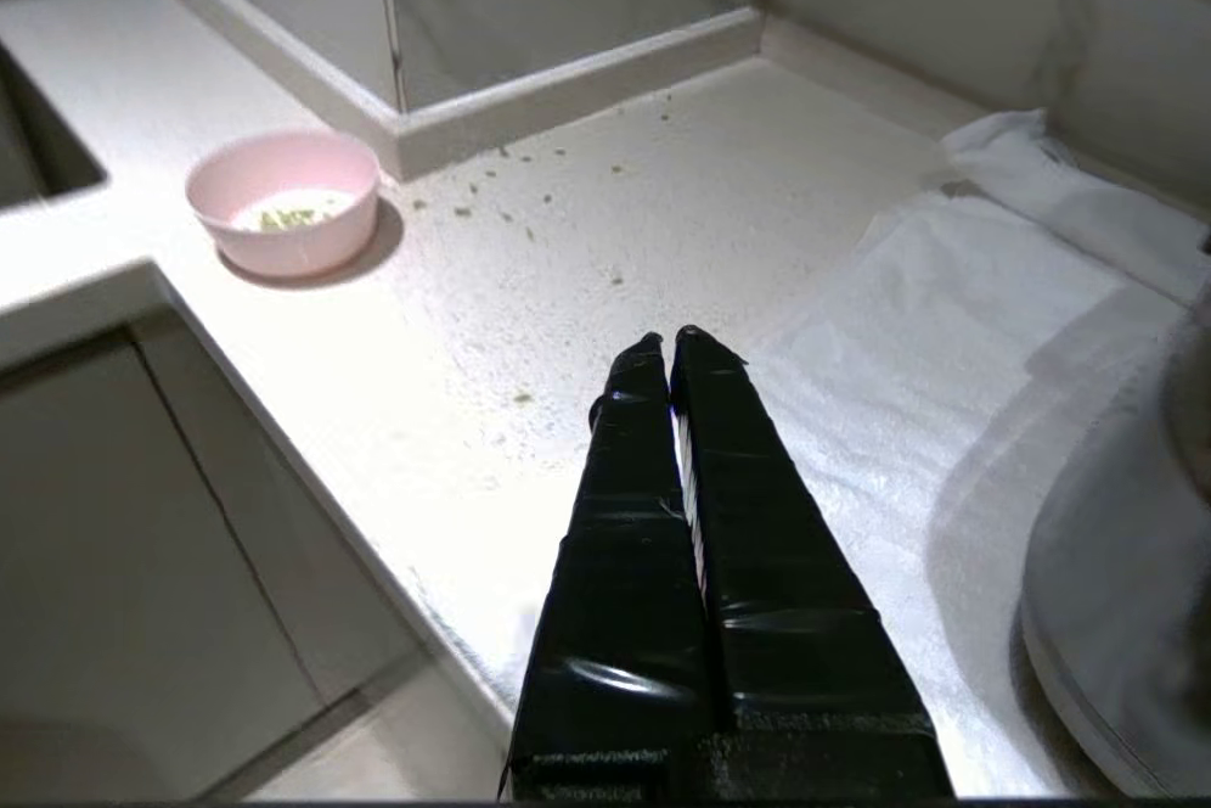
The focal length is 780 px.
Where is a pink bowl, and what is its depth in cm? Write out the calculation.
Pixel: (286, 161)
Endpoints: (190, 203), (376, 203)
Size in pixels = 376 - 190 = 186 px
Real size ≈ 12.0 cm
Depth = focal length × real size / size in pixels = 780 × 12.0 / 186 = 50.3 cm
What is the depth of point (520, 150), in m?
0.635
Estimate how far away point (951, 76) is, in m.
0.677
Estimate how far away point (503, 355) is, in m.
0.471
